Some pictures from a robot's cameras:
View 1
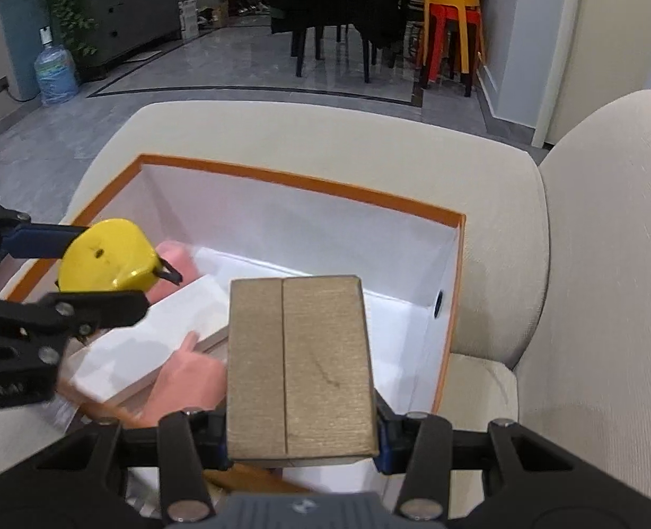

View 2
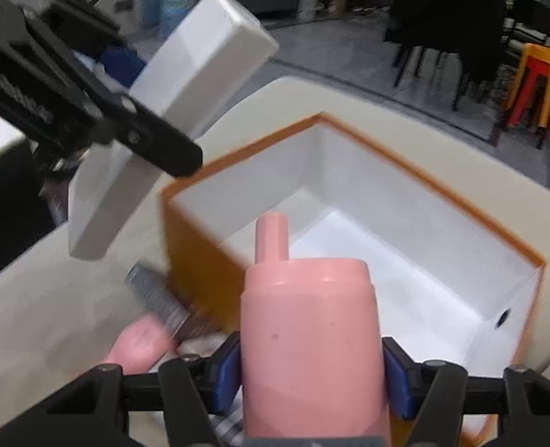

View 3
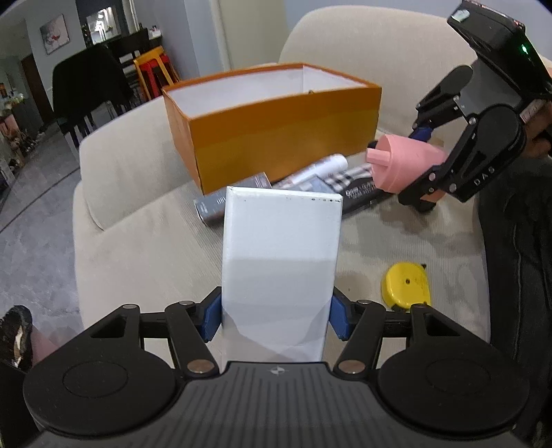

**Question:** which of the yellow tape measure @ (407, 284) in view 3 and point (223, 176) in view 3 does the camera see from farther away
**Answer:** point (223, 176) in view 3

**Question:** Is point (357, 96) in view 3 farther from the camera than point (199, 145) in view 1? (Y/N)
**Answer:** N

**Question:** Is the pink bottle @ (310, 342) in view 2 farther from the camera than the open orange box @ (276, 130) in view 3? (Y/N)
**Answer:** N

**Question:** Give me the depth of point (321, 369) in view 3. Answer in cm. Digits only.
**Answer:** 6.1

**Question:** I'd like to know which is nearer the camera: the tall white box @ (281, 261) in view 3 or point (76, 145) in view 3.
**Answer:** tall white box @ (281, 261) in view 3

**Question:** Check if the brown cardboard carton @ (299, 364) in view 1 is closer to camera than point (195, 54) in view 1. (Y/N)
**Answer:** Y

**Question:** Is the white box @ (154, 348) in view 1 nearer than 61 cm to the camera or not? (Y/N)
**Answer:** Y

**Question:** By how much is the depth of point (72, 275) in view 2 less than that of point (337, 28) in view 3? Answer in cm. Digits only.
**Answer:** 9.3

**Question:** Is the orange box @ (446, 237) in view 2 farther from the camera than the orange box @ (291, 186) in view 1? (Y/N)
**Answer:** Y

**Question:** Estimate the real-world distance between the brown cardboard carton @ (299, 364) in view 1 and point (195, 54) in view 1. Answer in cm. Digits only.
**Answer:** 327.8

